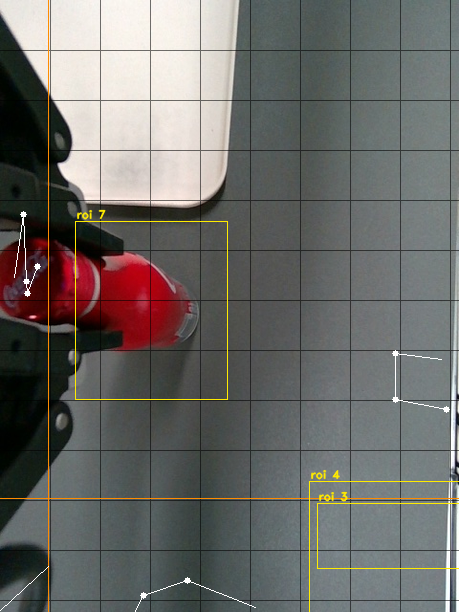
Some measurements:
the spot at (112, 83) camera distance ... 0.31 m.
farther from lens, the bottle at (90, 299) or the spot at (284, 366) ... The spot at (284, 366).
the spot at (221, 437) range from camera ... 0.29 m.
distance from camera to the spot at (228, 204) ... 0.30 m.
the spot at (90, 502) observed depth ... 0.29 m.
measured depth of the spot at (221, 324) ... 0.30 m.
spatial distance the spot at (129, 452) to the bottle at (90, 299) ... 0.21 m.
